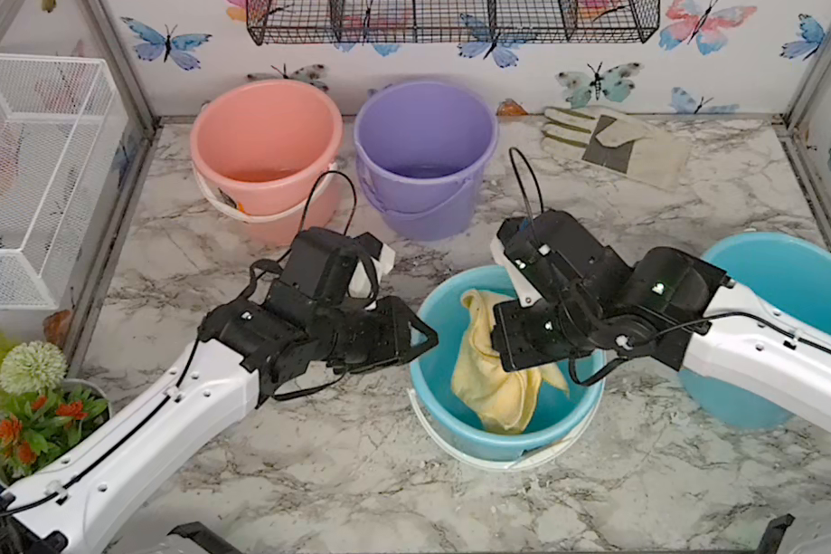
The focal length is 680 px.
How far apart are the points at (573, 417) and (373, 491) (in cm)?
28.7
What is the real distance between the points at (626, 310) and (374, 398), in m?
0.49
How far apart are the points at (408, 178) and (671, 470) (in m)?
0.50
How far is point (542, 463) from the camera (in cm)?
75.5
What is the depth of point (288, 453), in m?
0.87
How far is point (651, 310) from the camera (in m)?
0.50
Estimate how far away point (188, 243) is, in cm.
106.6
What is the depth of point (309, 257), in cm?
62.1
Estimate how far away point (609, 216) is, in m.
1.10
